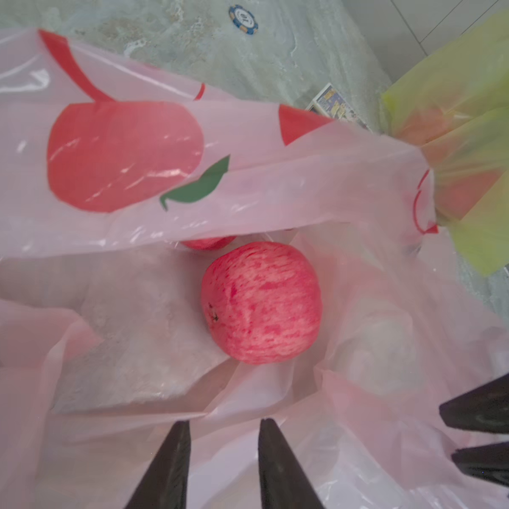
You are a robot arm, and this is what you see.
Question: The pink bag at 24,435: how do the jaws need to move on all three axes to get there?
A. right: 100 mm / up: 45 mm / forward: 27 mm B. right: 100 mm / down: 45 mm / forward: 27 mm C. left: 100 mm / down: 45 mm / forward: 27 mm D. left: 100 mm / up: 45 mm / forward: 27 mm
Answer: C. left: 100 mm / down: 45 mm / forward: 27 mm

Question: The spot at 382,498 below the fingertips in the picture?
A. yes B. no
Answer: A. yes

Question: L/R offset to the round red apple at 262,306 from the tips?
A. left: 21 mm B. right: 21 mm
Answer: B. right: 21 mm

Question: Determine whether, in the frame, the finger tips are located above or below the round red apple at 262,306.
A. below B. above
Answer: A. below

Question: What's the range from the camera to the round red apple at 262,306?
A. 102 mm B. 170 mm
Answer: B. 170 mm

